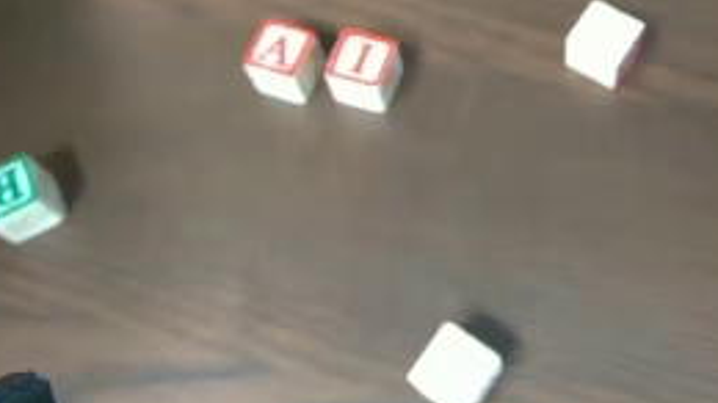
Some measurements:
Please estimate how far the cube near (365, 67) lies from the block near (285, 45).
A: 2.9 cm
B: 4.6 cm
B: 4.6 cm
Determine whether the cube near (365, 67) is narrower than 9 cm.
A: Yes
B: No
A: Yes
How wide is the block near (285, 45), for grasping purposes?
A: 1.7 cm
B: 3.8 cm
C: 0.8 cm
B: 3.8 cm
If I'm looking through this camera, how far away is the cube near (365, 67)?
A: 25.6 cm
B: 46.6 cm
B: 46.6 cm
